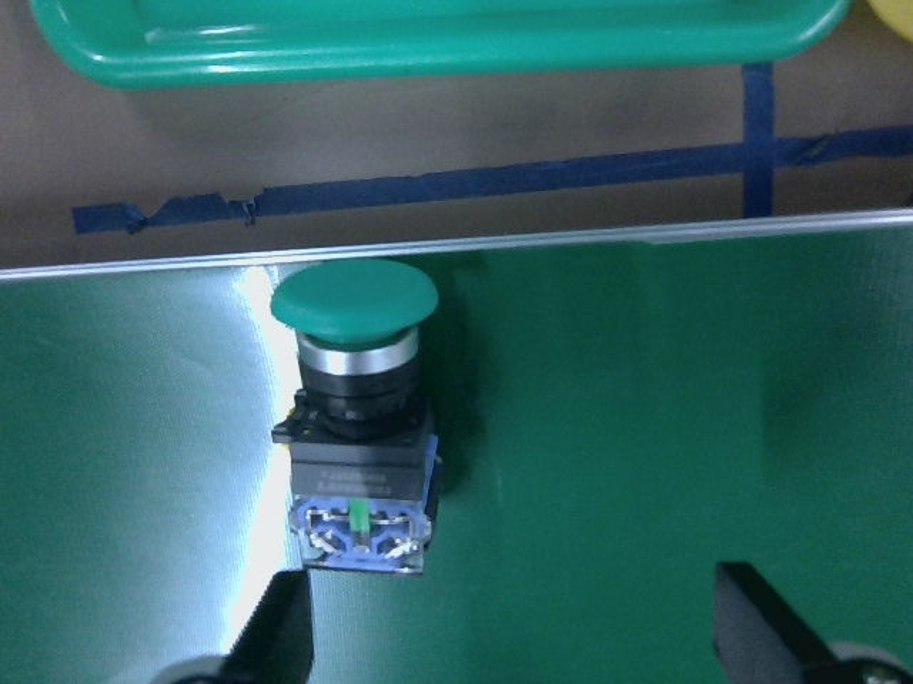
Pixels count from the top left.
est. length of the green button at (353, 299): 0.039 m.
